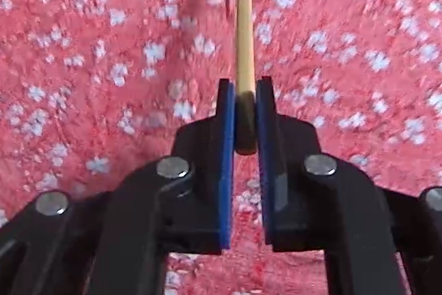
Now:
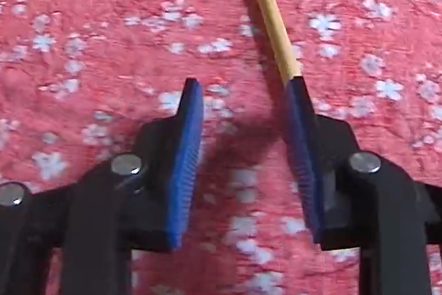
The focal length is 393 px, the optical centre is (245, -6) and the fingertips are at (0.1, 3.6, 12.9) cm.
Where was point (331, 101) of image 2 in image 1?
out of view
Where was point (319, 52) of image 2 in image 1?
[437, 127]
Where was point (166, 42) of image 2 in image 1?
[309, 115]
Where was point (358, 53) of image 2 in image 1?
out of view
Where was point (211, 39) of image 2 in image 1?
[346, 112]
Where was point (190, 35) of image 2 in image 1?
[330, 111]
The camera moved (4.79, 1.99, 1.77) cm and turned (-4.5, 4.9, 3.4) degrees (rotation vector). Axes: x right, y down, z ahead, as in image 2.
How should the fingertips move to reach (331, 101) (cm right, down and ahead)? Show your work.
Match in image 1: out of view, so can't triangulate
Estimated depth ≈ 13.5 cm
Right of the camera ≈ 3.1 cm
Down from the camera ≈ 3.8 cm
From the fingertips = (right, down, depth) - fingertips = (3.1, 3.8, 13.5) - (0.1, 3.6, 12.9) = (3.0, 0.2, 0.6) cm
Between the fingers? maybe
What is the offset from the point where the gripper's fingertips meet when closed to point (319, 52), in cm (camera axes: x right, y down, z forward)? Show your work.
Match in image 1: (437, 127)
Lens distortion: too large to triangulate
Estimated depth ≈ 14.9 cm
Right of the camera = (x - centre x) * depth / focal length = (319 - 245) * 14.9 / 393 = 2.8 cm
Down from the camera = (y - centre y) * depth / focal length = (52 - (-6)) * 14.9 / 393 = 2.2 cm
From the fingertips = (right, down, depth) - fingertips = (2.8, 2.2, 14.9) - (0.1, 3.6, 12.9) = (2.7, -1.4, 2.0) cm
Between the fingers? no
